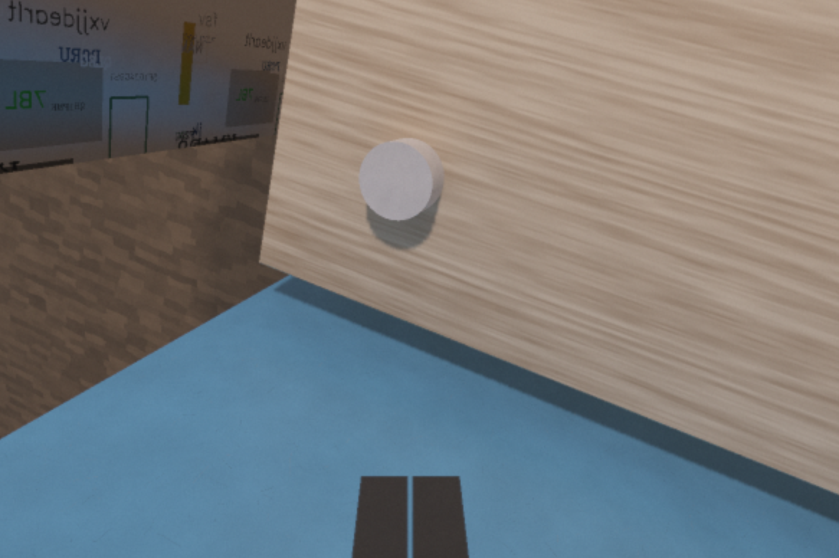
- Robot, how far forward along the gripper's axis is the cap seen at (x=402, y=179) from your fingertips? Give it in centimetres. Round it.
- 30cm.
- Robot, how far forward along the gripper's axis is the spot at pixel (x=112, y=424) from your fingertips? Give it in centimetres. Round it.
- 19cm.
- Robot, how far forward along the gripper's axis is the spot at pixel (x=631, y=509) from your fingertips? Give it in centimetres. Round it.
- 20cm.
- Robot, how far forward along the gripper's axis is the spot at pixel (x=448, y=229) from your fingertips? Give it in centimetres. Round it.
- 32cm.
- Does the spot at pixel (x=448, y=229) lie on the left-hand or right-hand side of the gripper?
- Right.
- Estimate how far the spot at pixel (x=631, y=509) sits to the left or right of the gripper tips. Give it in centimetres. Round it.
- Right by 16cm.
